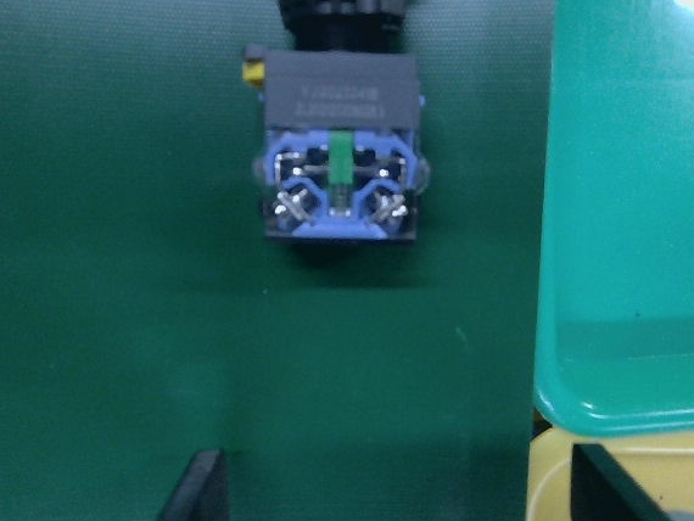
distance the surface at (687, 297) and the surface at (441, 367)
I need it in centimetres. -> Close to 13.1cm.
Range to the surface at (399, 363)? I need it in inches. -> Its depth is about 5.8in.
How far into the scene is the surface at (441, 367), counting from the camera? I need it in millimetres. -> I'd estimate 149mm.
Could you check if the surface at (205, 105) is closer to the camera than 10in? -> Yep
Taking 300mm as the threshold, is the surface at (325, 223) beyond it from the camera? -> Nope
